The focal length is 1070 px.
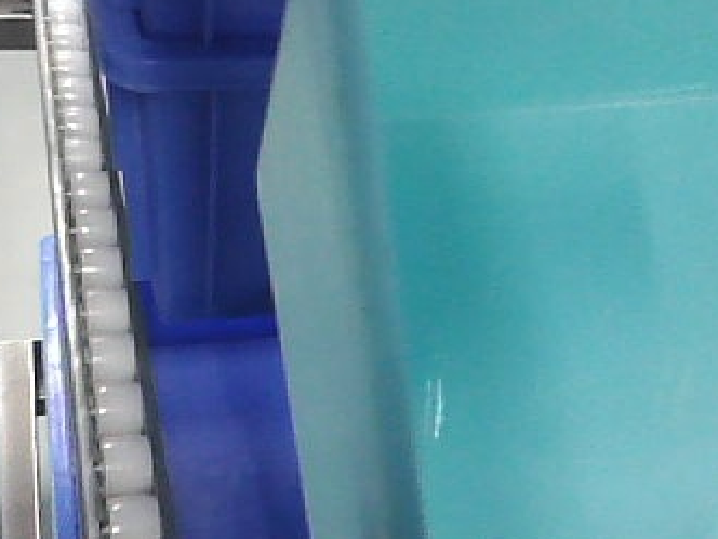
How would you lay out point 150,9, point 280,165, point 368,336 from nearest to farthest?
point 368,336 < point 280,165 < point 150,9

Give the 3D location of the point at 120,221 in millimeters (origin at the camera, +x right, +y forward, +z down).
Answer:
(-142, 648, -28)

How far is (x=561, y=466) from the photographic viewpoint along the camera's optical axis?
0.200m

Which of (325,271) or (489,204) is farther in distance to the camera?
(489,204)

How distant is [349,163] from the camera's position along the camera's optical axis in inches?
4.85

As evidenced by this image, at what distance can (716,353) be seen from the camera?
210 mm

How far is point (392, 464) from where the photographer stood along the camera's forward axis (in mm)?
122

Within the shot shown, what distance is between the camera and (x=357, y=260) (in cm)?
12.5

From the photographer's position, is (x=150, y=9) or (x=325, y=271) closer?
(x=325, y=271)

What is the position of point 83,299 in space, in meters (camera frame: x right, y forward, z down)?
(-0.149, 0.588, 0.017)

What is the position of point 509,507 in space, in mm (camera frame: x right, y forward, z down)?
(28, 198, 45)

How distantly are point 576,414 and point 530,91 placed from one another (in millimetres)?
65

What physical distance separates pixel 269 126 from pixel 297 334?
1.53 inches

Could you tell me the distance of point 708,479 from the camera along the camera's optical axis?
202 mm

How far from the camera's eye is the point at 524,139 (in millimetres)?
219

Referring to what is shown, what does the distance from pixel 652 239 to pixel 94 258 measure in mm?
444

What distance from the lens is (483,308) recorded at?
8.23 inches

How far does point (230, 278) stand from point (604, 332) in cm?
44.6

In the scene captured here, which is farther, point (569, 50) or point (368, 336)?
point (569, 50)

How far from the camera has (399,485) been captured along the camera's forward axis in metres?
0.119

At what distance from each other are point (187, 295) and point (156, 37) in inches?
8.52

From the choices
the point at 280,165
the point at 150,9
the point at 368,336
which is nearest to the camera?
the point at 368,336
